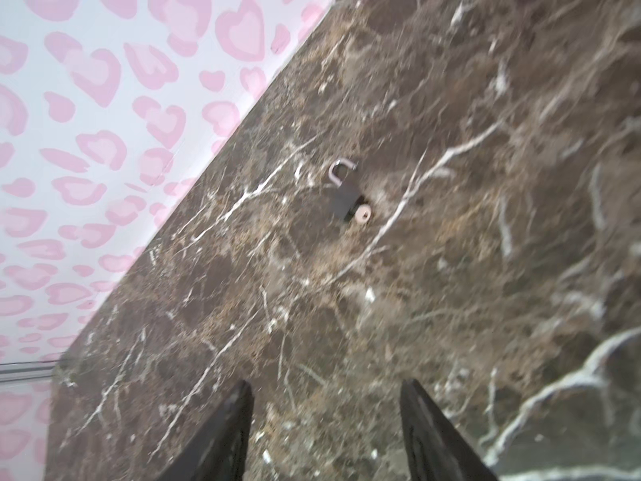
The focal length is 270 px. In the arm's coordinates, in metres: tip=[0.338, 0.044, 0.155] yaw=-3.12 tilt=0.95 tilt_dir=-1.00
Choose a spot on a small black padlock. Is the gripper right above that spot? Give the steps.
Small black padlock: pixel (345, 199)
Spot straight below the gripper: (433, 358)
Error right in the image ≈ -0.066 m
Error up in the image ≈ 0.138 m
Image right, in the arm's axes = (cos(yaw), sin(yaw)) = (cos(-3.12), sin(-3.12)) = (-1.000, -0.022)
Image up, in the arm's axes = (-sin(yaw), cos(yaw)) = (0.022, -1.000)
Move = error right × image right + error up × image up = -0.066 × (-1.000, -0.022) + 0.138 × (0.022, -1.000) = (0.069, -0.137) m
Goal = tip + move = (0.338, 0.044) + (0.069, -0.137) = (0.407, -0.093) m
Distance to move = √(0.069² + (-0.137)²) = 0.153 m
Lined up (within 0.02 m)? 0.153 ≥ 0.02, so no
